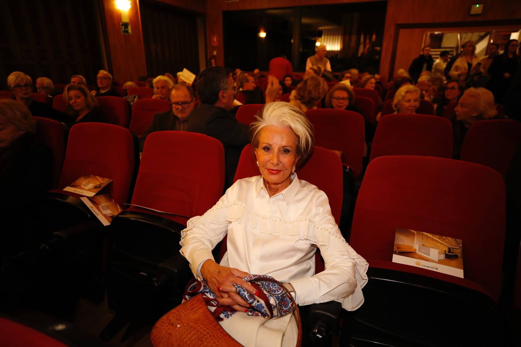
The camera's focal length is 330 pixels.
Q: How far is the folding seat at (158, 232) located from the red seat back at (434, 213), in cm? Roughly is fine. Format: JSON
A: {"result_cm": 87}
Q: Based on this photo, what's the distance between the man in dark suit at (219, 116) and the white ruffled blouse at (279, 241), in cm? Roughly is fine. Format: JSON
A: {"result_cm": 74}
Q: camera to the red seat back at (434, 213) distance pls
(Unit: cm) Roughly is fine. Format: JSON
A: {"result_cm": 100}
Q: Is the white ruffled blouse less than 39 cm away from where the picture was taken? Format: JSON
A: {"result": false}
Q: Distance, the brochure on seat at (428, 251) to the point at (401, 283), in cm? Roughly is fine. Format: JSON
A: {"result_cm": 18}
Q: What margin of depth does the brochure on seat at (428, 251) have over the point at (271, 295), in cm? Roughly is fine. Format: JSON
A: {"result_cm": 12}
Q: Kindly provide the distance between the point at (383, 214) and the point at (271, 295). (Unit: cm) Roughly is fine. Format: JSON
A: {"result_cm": 45}
